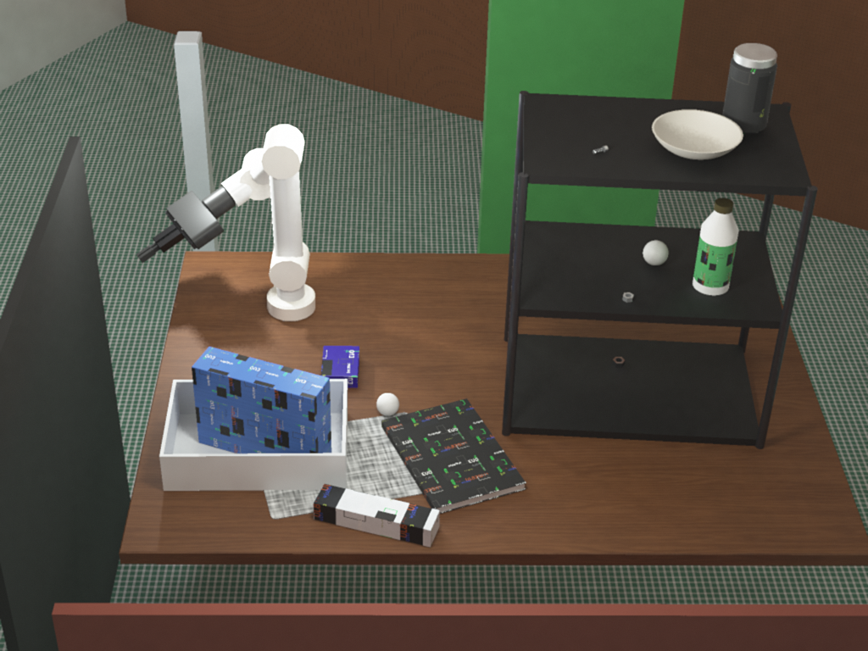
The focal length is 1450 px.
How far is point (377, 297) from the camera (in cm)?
284.6
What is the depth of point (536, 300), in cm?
238.3
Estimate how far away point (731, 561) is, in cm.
230.5
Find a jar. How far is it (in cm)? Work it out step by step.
Location: (750, 86)
Edge pixels: (742, 130), (757, 43)
Size in the image = sqrt((757 - 742)**2 + (130 - 43)**2) = 88 px
Actual size ~ 13.8 cm
Depth = focal length * actual size / size in the image = 1450 * 13.8 / 88 = 227.4 cm
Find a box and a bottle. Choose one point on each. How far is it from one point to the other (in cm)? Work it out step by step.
Box: pixel (259, 406), depth ~ 237.0 cm
Bottle: pixel (716, 250), depth ~ 235.5 cm
Difference across the image ~ 78.9 cm
Depth difference = 237.0 - 235.5 = 1.5 cm
Straight-line distance = sqrt(difference across the image**2 + depth difference**2) = sqrt(78.9**2 + 1.5**2) = 78.9 cm
